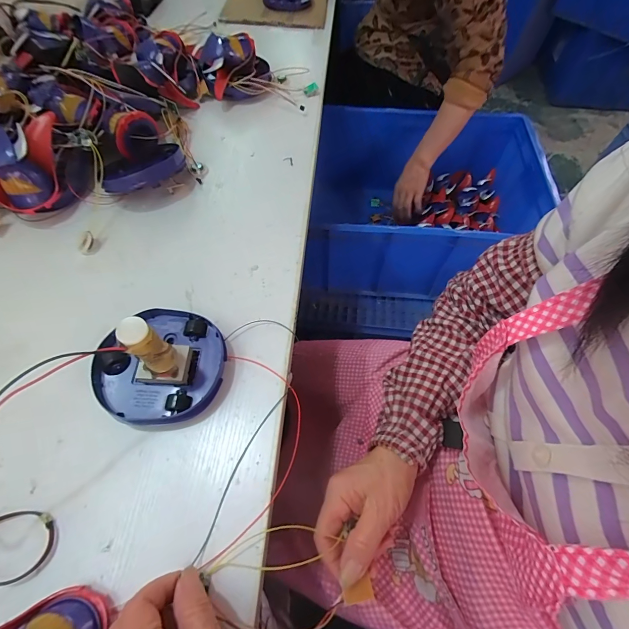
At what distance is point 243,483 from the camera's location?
11.18 inches

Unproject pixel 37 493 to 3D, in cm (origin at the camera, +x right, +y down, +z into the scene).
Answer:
(-22.5, 14.5, 28.0)

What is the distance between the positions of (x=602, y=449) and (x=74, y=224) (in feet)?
1.809

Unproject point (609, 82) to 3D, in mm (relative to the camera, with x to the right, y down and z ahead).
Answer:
(1432, -1123, 1563)

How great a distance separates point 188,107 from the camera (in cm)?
53.6

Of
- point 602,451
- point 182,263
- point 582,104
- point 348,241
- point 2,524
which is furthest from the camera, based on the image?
point 582,104

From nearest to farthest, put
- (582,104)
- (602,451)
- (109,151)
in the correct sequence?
(602,451) < (109,151) < (582,104)

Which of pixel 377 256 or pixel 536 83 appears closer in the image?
pixel 377 256

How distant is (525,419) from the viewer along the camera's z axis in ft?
0.820

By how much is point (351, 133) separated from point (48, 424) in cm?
84.3

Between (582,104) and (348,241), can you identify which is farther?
(582,104)

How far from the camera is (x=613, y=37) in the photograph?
1.543m

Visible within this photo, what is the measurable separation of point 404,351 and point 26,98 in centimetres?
60.0

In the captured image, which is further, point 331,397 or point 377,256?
point 377,256

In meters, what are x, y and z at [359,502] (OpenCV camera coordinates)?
(0.039, 0.160, 0.285)

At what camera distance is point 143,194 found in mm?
439

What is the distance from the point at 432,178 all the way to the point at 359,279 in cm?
37.3

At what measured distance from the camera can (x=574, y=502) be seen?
0.196 m

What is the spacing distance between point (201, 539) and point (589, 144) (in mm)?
2141

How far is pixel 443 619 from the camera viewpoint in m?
0.330

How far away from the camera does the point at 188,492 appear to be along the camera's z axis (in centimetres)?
28.0

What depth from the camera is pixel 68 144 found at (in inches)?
16.67

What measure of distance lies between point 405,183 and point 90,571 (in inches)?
32.86
